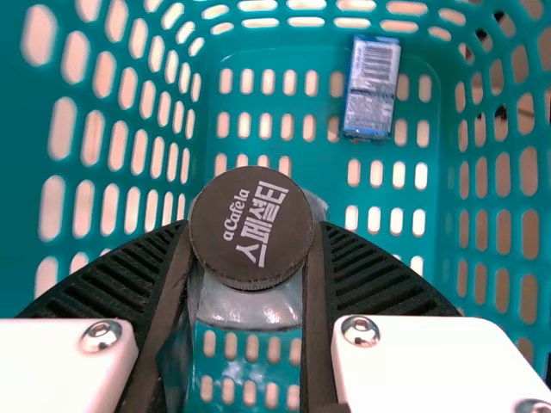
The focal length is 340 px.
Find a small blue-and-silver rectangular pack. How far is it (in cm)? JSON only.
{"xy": [371, 88], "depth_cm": 24.9}
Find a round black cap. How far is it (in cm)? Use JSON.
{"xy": [250, 225], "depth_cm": 10.6}
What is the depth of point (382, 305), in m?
0.083
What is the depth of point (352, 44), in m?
0.258
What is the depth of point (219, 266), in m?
0.100
